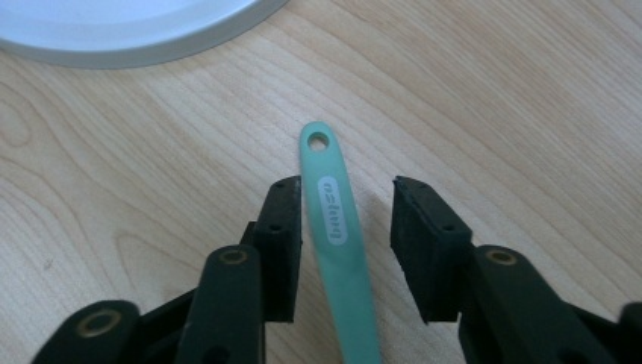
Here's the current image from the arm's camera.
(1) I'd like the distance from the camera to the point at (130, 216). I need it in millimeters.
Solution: 123
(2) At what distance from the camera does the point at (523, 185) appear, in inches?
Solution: 5.1
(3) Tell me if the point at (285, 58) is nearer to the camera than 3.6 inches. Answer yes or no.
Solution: no
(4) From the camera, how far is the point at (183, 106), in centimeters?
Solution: 13.2
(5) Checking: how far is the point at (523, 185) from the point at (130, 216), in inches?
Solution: 6.0
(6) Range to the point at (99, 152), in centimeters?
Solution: 12.7
